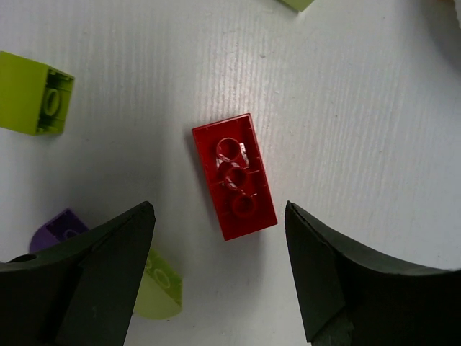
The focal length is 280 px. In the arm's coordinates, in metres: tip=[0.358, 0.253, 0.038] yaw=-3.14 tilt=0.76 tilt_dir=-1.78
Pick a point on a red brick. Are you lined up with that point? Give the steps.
Red brick: pixel (234, 176)
Spot straight below the gripper: (217, 206)
Gap right in the picture: about 0.009 m
Gap up in the picture: about 0.016 m
Picture right, in the arm's axes = (cos(yaw), sin(yaw)) = (cos(-3.14), sin(-3.14)) = (-1.000, -0.002)
Picture up, in the arm's axes = (-sin(yaw), cos(yaw)) = (0.002, -1.000)
Move = gap right * picture right + gap up * picture up = 0.009 * (-1.000, -0.002) + 0.016 * (0.002, -1.000) = (-0.009, -0.016) m
Target = tip + move = (0.358, 0.253) + (-0.009, -0.016) = (0.349, 0.237) m
Length of the move = sqrt((-0.009)^2 + (-0.016)^2) = 0.018 m
Lined up (within 0.02 m)? 0.018 < 0.02, so yes
